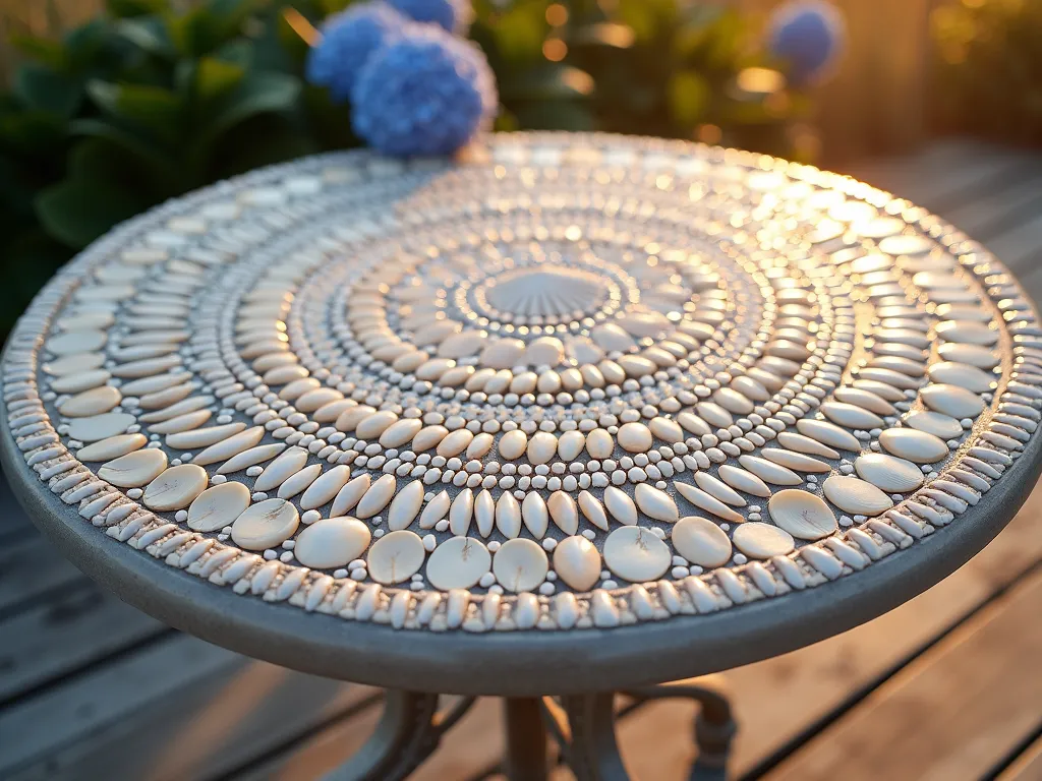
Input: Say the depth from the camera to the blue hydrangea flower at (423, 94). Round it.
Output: roughly 1.26 m
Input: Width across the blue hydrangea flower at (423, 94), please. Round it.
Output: roughly 0.13 m
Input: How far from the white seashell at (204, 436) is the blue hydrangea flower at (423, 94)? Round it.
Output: roughly 0.45 m
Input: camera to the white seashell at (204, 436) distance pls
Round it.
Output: roughly 0.94 m
